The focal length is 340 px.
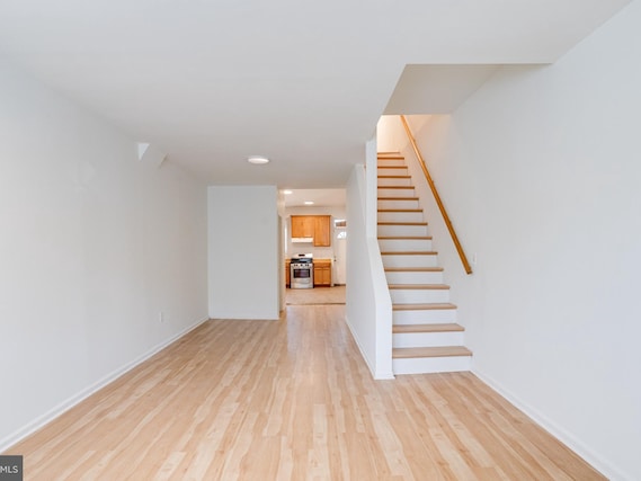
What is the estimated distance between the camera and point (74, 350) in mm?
2339

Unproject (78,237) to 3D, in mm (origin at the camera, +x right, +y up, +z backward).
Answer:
(-1766, 25, -2397)

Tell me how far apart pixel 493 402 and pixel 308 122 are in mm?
2544

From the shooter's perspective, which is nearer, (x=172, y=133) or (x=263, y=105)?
(x=263, y=105)

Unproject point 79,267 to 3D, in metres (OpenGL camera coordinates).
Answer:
(-1.76, -0.20, -2.40)

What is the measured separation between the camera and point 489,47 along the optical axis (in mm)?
1825

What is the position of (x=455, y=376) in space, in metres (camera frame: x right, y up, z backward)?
(1.17, -1.19, -3.02)

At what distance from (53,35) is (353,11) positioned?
143 cm

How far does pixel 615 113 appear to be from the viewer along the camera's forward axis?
1.72 metres

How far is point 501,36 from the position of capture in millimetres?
1738

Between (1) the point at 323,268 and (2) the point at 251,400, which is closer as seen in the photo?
(2) the point at 251,400

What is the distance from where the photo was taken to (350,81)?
2114mm

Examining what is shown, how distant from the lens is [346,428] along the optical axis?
7.09ft

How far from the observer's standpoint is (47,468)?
1.69 m

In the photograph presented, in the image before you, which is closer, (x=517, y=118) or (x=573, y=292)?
(x=573, y=292)

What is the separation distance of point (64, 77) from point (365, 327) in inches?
125

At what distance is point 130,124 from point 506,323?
11.1ft

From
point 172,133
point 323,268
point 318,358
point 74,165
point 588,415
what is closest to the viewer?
point 588,415

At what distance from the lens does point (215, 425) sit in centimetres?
217

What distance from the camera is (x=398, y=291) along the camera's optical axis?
3626 millimetres

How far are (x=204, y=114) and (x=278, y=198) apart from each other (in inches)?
132

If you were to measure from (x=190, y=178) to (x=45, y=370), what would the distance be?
3062 mm

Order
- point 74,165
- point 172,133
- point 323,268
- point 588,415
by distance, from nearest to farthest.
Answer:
point 588,415 → point 74,165 → point 172,133 → point 323,268
